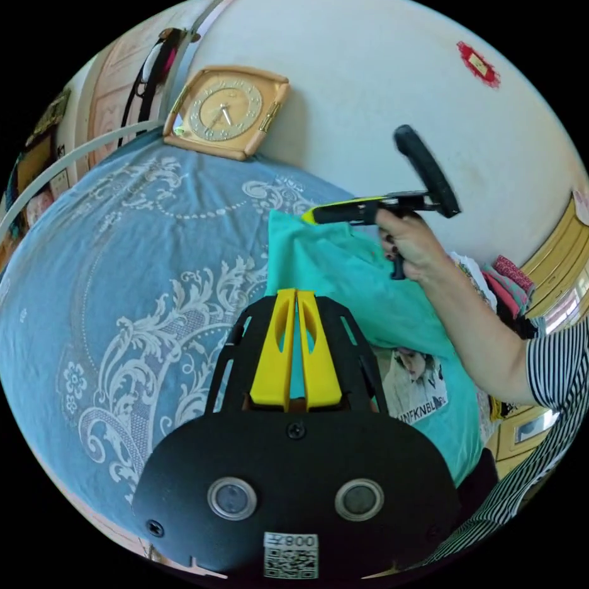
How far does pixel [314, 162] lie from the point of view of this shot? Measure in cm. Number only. 73.3
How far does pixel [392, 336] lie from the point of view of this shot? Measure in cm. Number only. 32.3
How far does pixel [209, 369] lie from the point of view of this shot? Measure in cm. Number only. 20.2
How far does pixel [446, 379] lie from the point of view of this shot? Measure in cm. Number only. 36.2
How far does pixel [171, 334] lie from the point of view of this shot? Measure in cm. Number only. 20.4
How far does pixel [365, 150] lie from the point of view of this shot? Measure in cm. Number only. 64.8
